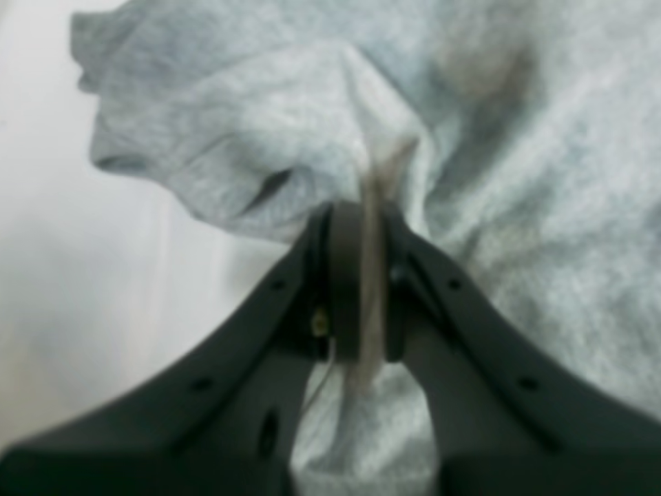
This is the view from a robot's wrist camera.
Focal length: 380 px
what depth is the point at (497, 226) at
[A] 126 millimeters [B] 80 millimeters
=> A
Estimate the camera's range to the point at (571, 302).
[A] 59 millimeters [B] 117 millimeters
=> B
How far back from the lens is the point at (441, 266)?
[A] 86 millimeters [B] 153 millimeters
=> A
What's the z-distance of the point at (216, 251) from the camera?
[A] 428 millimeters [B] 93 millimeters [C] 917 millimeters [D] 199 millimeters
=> D
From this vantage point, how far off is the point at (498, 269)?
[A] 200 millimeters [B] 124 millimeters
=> B
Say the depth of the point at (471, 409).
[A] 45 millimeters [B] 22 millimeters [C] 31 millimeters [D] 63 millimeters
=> D
